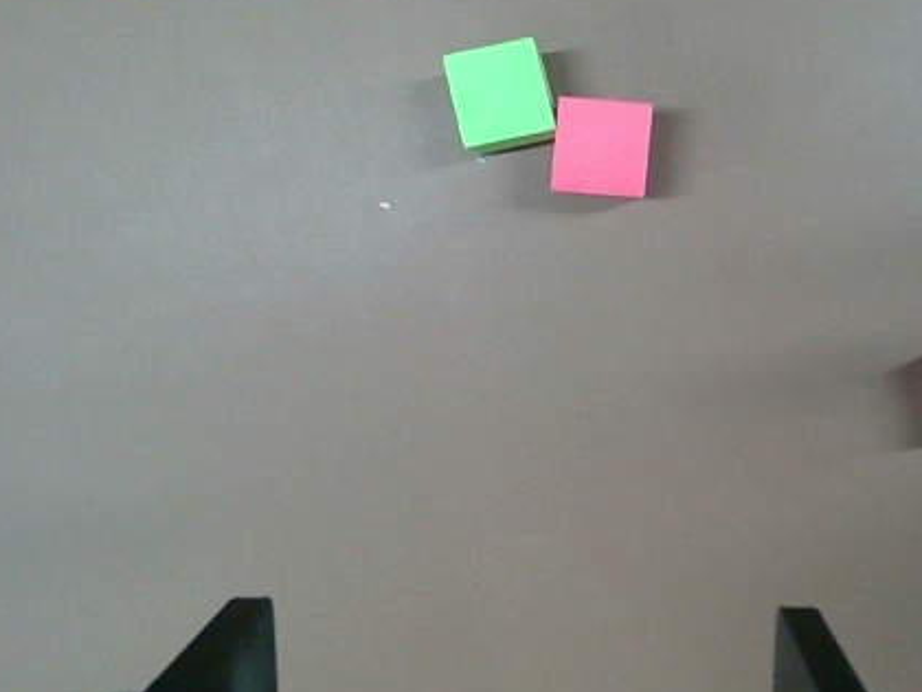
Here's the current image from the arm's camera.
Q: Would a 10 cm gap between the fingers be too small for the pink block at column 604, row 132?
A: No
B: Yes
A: A
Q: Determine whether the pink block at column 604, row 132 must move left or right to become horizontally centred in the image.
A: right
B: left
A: B
